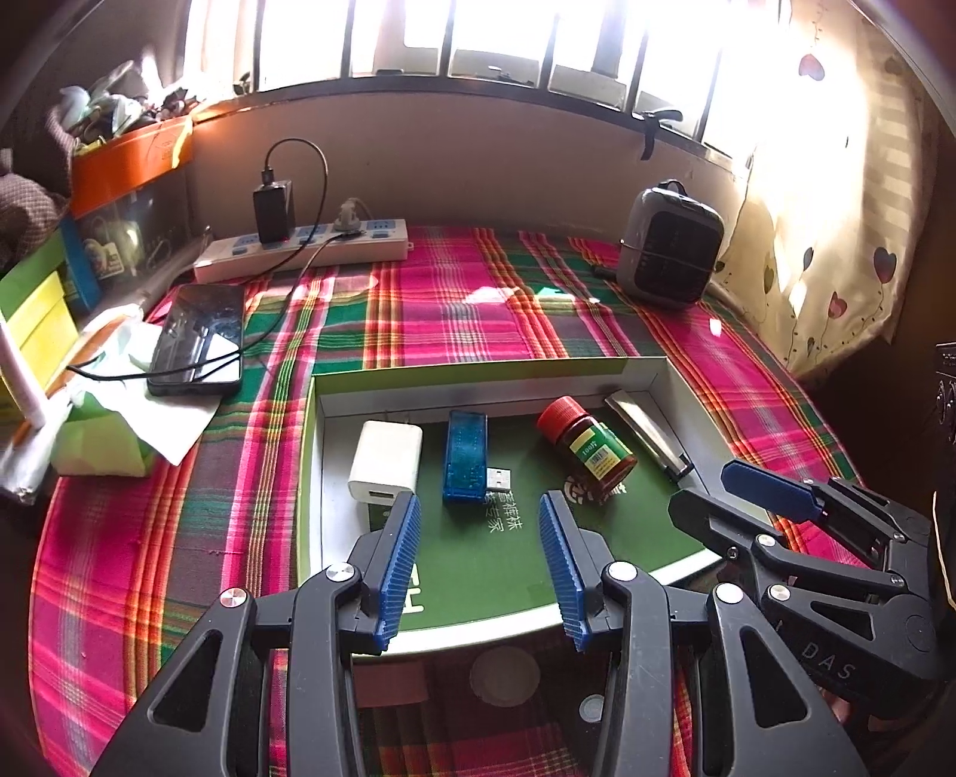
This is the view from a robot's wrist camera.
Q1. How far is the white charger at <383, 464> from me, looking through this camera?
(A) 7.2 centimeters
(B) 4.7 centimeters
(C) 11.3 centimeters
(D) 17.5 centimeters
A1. D

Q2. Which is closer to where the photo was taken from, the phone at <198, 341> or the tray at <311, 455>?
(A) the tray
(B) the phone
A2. A

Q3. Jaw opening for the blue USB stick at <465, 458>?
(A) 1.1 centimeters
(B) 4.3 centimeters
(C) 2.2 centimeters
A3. C

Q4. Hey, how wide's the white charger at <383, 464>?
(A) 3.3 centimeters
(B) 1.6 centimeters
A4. A

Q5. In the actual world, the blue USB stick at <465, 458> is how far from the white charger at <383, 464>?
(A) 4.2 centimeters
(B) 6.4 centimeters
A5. A

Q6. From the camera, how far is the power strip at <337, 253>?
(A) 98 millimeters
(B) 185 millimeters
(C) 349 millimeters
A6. C

